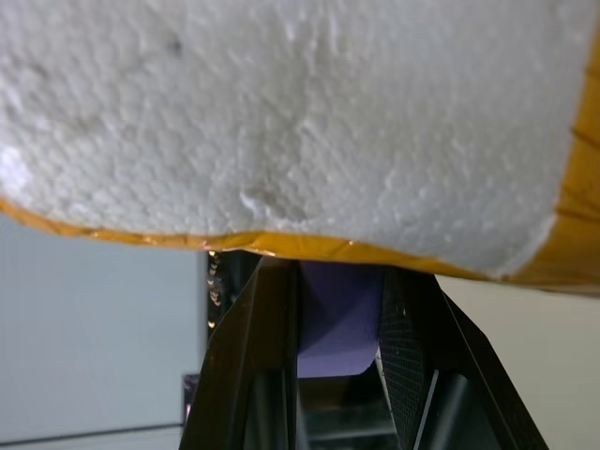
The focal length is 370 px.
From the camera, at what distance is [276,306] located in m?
0.065

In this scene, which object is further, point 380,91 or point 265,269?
point 265,269

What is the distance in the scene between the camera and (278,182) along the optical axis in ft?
0.170

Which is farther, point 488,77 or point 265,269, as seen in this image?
point 265,269

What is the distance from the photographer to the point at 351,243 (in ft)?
0.183

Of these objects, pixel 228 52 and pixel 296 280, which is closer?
pixel 228 52

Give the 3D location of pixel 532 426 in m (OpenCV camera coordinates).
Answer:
(0.034, 0.029, 0.053)

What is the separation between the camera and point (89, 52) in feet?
0.136

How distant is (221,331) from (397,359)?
0.035 metres

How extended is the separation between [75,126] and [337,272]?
5.2 centimetres

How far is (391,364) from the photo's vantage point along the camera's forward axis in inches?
3.04

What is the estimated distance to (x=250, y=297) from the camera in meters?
0.067

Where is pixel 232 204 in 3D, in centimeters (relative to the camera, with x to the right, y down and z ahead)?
(-1.0, -0.3, 5.3)

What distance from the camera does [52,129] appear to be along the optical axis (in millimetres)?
44

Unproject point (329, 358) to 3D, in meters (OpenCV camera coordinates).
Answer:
(0.007, 0.030, 0.085)

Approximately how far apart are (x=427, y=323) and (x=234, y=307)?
3.4cm

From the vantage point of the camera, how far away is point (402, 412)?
0.233ft

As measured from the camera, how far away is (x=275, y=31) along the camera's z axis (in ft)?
0.139

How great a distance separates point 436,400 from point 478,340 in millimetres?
12

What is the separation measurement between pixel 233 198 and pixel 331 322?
0.041m
